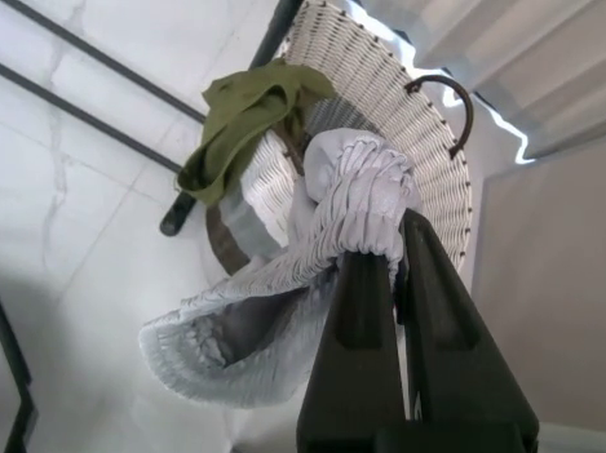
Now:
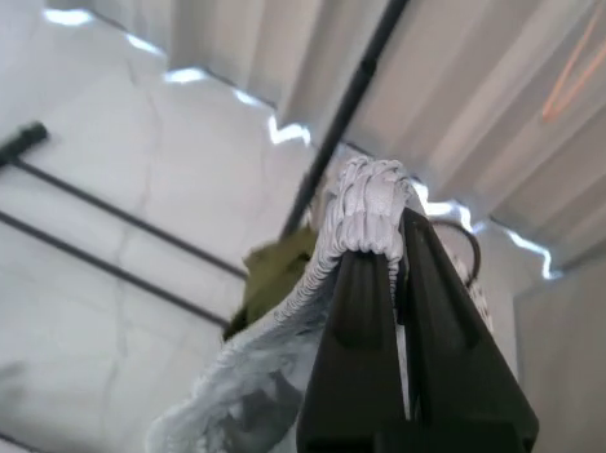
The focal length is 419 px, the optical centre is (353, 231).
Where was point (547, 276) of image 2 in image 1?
[520, 161]
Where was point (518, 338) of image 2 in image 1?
[482, 217]
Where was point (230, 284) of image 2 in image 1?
[187, 126]
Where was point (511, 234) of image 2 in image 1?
[492, 113]
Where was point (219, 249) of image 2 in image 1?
[174, 86]
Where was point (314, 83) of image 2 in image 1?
out of view
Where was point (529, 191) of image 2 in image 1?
[523, 67]
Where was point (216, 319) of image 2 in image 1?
[169, 163]
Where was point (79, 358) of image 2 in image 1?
[10, 190]
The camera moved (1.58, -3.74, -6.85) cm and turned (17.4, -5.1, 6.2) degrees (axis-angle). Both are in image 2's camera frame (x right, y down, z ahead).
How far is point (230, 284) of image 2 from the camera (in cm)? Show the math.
In image 1: (187, 126)
Lens distortion: small
With the camera's turn undone = (187, 126) rotated by (-17.4, 5.1, -6.2) degrees = (229, 272)
Shift in y = 272 - 284 = -12 px
Pixels from centre = 272 - 231 = 41 px
Depth = (focal length * move down - pixels from centre * move ahead) / shift = (419 * (-3.74) - 41 * (-6.85)) / (-12) = (-1567.06 - (-280.85)) / (-12) = -1286.21 / (-12) = 107.2 cm
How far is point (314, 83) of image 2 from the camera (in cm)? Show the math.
In image 1: out of view, so can't triangulate
Estimated depth ≈ 133.5 cm
